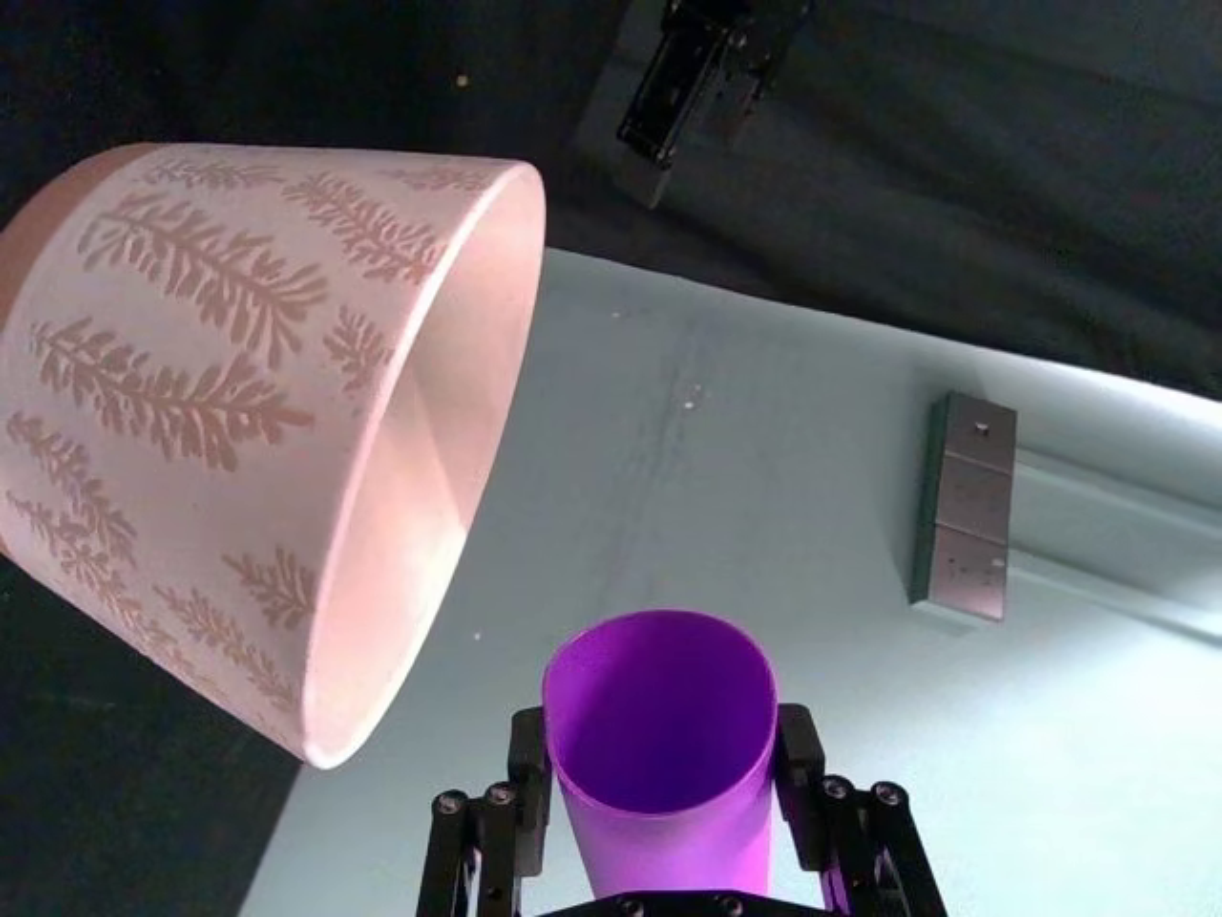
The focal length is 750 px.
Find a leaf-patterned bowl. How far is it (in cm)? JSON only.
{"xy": [228, 383], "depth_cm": 11.0}
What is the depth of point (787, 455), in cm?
86.8
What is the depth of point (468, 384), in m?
0.224
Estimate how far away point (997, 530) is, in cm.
84.4
